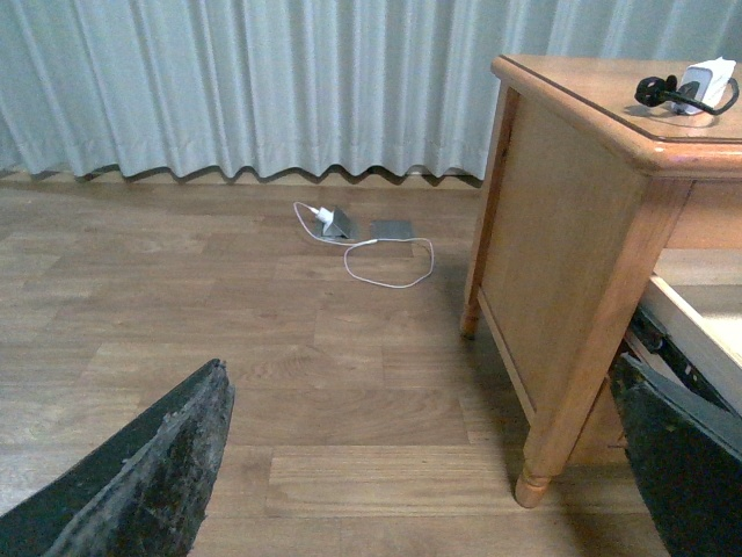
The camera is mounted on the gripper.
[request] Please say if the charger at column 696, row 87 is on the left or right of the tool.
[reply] right
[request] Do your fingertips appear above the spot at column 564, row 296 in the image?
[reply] no
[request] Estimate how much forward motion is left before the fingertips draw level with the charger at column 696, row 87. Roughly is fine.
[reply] 13 inches
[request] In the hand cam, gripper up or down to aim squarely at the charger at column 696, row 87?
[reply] up
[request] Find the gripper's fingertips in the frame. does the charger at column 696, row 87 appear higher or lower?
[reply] higher
